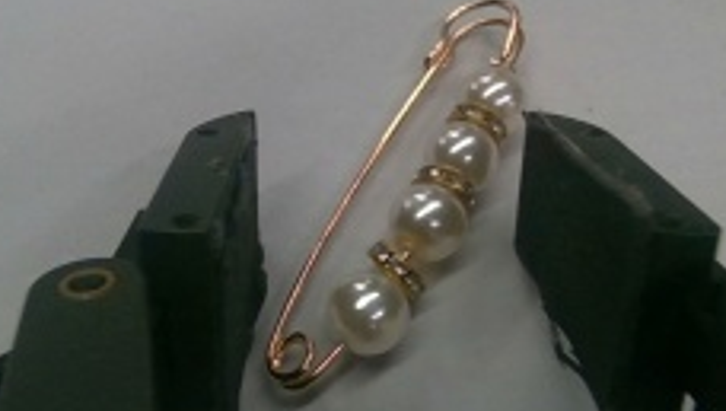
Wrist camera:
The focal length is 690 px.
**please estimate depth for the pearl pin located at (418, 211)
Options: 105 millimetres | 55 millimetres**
105 millimetres

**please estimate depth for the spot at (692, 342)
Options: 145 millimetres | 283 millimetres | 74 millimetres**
74 millimetres

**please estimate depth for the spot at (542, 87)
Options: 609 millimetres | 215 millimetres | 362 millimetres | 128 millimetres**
128 millimetres

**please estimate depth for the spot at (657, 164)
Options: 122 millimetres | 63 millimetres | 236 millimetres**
122 millimetres

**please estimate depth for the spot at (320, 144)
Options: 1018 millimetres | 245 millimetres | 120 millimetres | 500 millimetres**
120 millimetres

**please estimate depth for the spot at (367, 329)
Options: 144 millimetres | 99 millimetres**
99 millimetres

